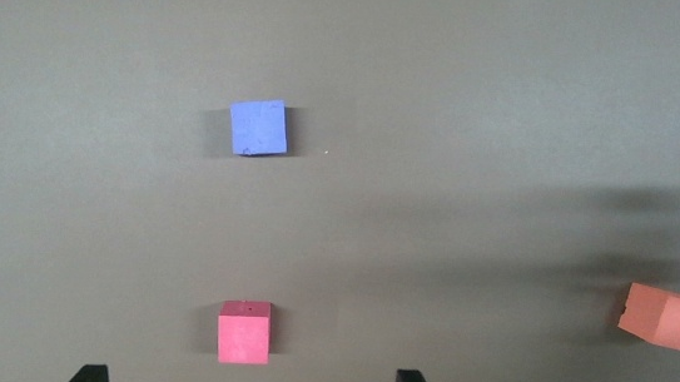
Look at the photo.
> A vertical partition drawn in the image halfway between the orange block at (651, 314) and the pinkish-red cube at (244, 332) splits the picture in two. Which part holds the pinkish-red cube at (244, 332): right or left?
left
> If the image is rotated 180 degrees, which side of the orange block at (651, 314) does the pinkish-red cube at (244, 332) end up on: left or right?
right
> If each object's y is its pixel distance from the top edge of the image, which is nearer zero, the purple-blue cube at (258, 128) or the pinkish-red cube at (244, 332)?
the purple-blue cube
